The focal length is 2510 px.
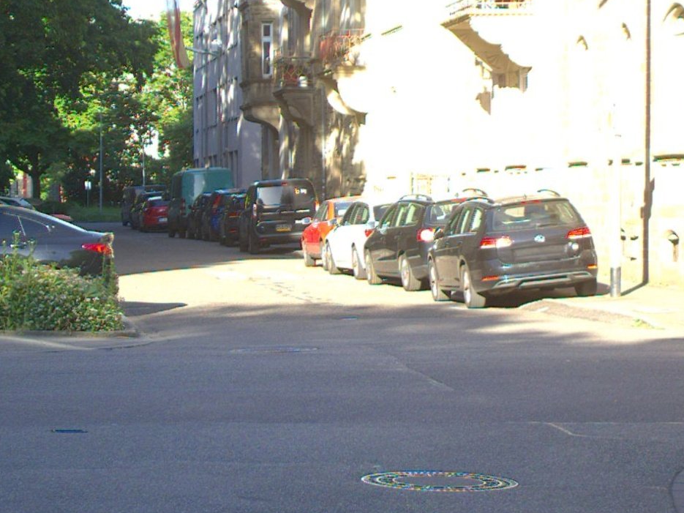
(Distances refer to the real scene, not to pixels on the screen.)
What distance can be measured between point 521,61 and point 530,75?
36cm

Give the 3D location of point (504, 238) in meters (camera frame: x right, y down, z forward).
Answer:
(2.12, -0.23, 32.83)

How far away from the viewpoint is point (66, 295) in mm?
26805

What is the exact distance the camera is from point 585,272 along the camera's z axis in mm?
32678

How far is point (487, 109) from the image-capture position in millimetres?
52656

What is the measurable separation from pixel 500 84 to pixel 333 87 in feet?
82.6

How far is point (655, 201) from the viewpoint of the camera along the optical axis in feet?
127

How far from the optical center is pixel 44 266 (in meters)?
27.6

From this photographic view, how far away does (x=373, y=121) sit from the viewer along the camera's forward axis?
67543 millimetres

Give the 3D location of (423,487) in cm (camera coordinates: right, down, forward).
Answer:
(40, 113, 1237)

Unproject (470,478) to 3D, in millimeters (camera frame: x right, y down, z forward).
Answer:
(648, 1115, 12763)

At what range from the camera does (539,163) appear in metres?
45.7

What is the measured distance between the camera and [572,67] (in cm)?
4388

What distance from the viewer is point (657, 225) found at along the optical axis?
37132 millimetres
